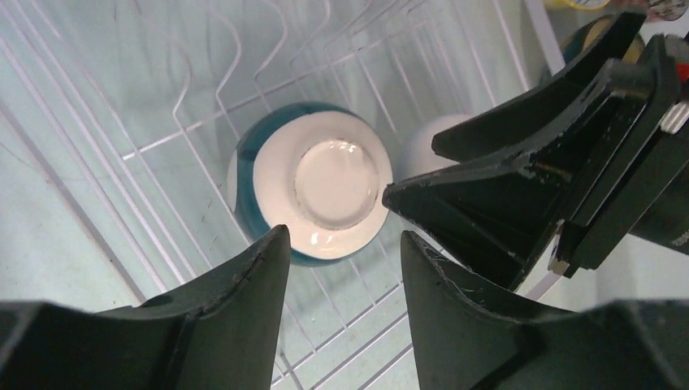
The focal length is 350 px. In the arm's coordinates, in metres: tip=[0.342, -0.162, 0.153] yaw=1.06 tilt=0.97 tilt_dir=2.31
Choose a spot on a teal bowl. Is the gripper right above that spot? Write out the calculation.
Teal bowl: pixel (250, 195)
Going straight down, the gripper lands at: (301, 228)
Error right in the image ≈ -0.027 m
Error up in the image ≈ 0.019 m
Image right, in the arm's axes = (cos(yaw), sin(yaw)) = (cos(1.06), sin(1.06)) = (0.489, 0.872)
Image up, in the arm's axes = (-sin(yaw), cos(yaw)) = (-0.872, 0.489)
Move = error right × image right + error up × image up = -0.027 × (0.489, 0.872) + 0.019 × (-0.872, 0.489) = (-0.030, -0.014) m
Goal = tip + move = (0.342, -0.162) + (-0.030, -0.014) = (0.312, -0.176) m
Length of the move = √((-0.030)² + (-0.014)²) = 0.033 m
Lined up (within 0.02 m)? 0.033 ≥ 0.02, so no
